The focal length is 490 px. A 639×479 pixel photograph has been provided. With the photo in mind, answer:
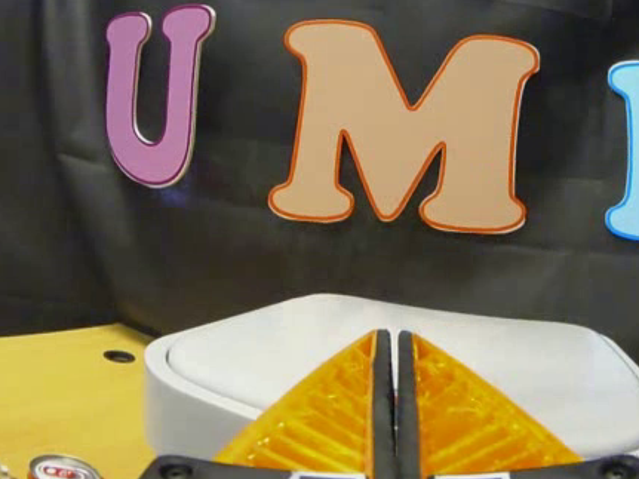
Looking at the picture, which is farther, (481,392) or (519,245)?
(519,245)

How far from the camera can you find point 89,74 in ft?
2.329

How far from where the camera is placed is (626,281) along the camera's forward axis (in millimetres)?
550

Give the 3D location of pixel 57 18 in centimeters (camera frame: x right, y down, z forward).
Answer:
(-52.4, -42.5, 70.1)

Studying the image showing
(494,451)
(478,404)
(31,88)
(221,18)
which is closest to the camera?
(494,451)

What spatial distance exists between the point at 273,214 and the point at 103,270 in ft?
1.373

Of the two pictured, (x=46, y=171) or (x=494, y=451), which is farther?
(x=46, y=171)

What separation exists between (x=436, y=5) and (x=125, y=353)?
84.4 cm

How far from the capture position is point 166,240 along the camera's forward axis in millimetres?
741

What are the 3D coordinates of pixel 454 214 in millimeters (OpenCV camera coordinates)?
(178, -35, 603)

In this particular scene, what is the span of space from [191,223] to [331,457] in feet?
2.128

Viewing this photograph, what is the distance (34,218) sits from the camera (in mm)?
799

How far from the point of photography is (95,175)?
75.7 cm

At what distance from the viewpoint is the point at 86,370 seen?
708 millimetres

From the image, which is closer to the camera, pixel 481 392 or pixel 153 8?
pixel 481 392

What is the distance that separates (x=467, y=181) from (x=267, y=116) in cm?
29.2

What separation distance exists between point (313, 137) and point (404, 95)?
0.448ft

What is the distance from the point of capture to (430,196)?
60.4 centimetres

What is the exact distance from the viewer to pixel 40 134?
2.499 feet

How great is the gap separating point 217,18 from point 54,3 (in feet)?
1.299

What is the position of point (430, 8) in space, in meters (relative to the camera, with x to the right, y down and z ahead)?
(0.143, -0.349, 0.544)

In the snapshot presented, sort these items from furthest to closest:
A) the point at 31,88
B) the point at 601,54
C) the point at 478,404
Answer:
the point at 31,88, the point at 601,54, the point at 478,404

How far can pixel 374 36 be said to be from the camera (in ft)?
1.846
